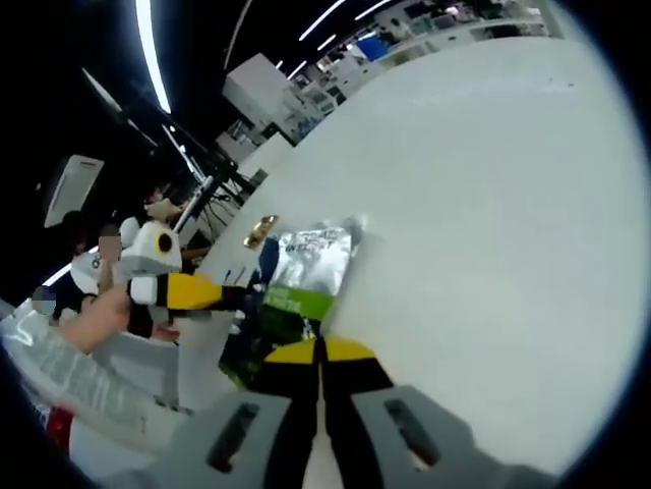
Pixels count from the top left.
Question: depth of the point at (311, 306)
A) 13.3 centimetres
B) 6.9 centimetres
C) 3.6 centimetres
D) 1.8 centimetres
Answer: A) 13.3 centimetres

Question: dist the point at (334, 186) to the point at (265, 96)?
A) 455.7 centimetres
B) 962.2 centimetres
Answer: A) 455.7 centimetres

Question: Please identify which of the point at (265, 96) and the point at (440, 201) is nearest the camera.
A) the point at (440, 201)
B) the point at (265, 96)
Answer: A) the point at (440, 201)

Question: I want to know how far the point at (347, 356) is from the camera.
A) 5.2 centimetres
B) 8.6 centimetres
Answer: B) 8.6 centimetres

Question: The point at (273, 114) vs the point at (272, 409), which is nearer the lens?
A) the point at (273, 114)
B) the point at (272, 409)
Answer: B) the point at (272, 409)

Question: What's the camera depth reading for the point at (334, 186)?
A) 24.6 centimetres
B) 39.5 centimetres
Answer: A) 24.6 centimetres

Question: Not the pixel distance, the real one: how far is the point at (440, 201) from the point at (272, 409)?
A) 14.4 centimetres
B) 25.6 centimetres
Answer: A) 14.4 centimetres

